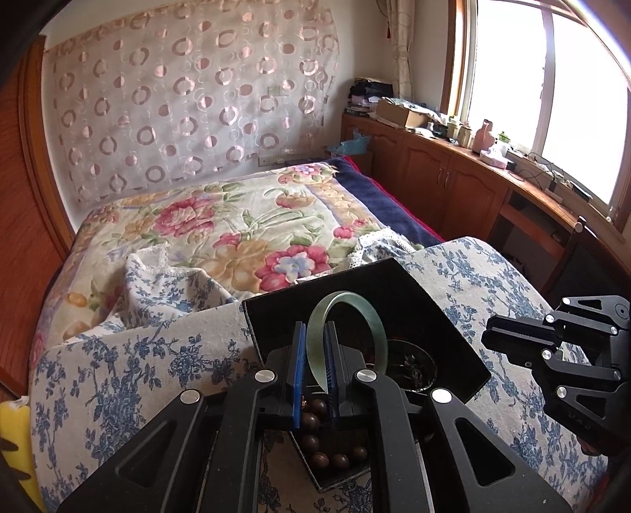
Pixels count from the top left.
Need depth of the surface at [400, 224] from the camera.
[a] 87.5 centimeters
[b] 150.9 centimeters
[c] 50.7 centimeters

a

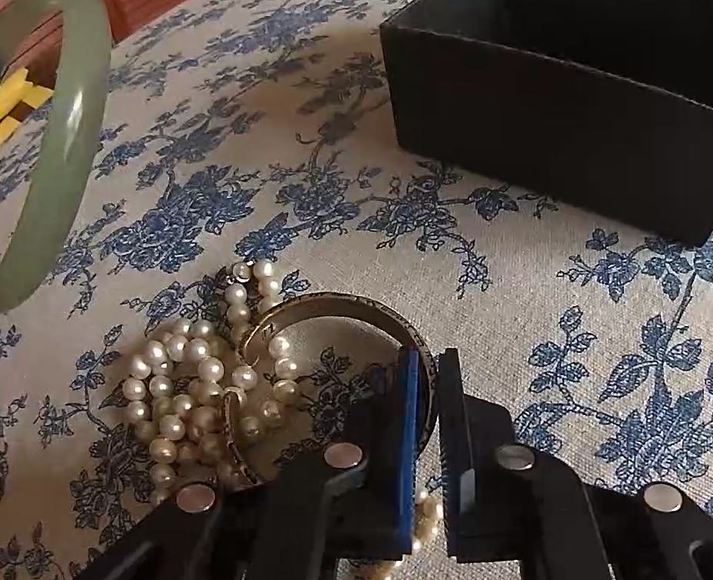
Need depth of the surface at [173, 267] from the camera.
[a] 32.4 centimeters
[b] 17.3 centimeters
[c] 60.7 centimeters
[d] 113.8 centimeters

b

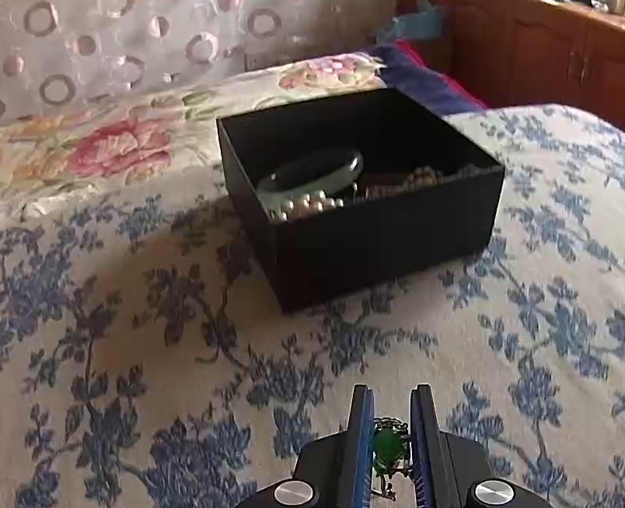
Need depth of the surface at [466, 269] from the camera.
[a] 40.8 centimeters
[b] 25.5 centimeters

b

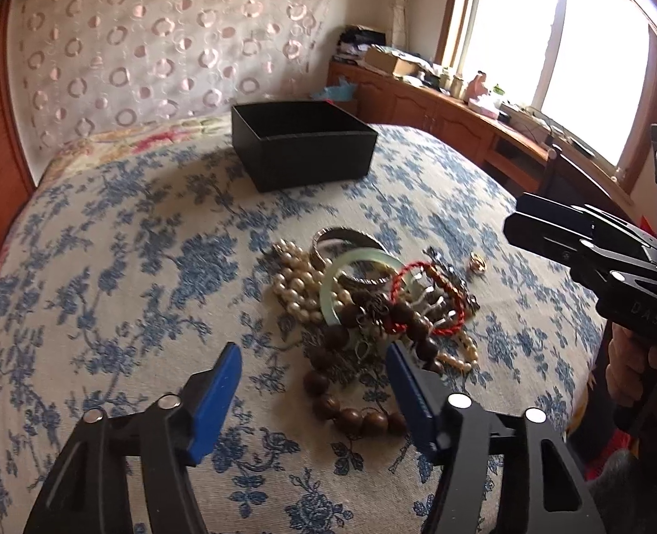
Need depth of the surface at [419, 467] from the camera.
[a] 8.3 centimeters
[b] 5.9 centimeters
[c] 4.2 centimeters
[d] 11.7 centimeters

d

